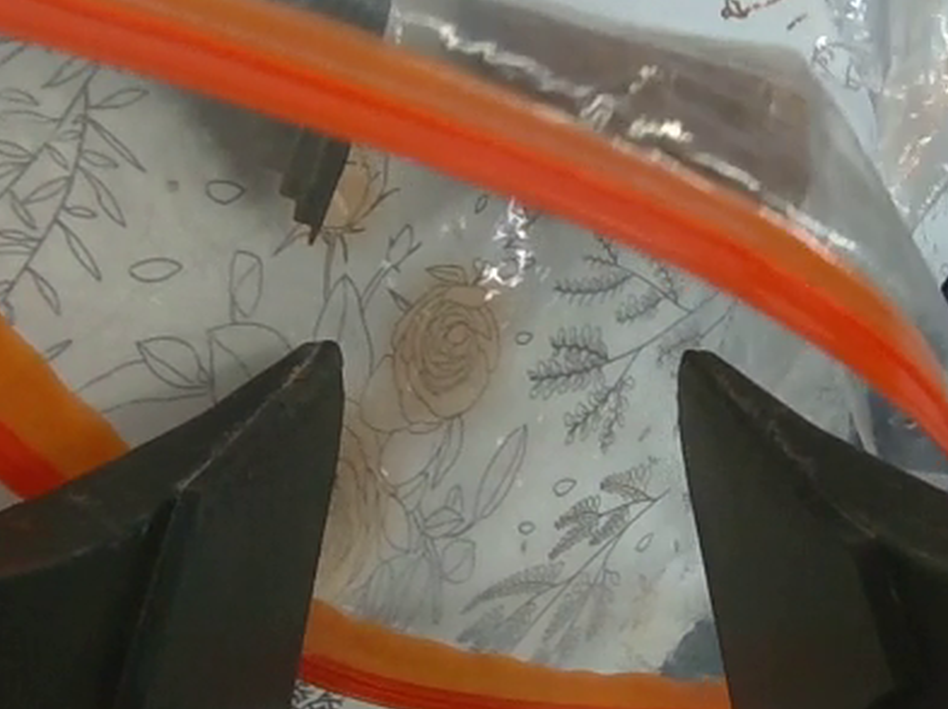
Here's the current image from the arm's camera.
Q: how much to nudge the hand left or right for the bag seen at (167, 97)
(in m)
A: 0.048 m left
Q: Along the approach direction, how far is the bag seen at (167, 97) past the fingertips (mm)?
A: around 20 mm
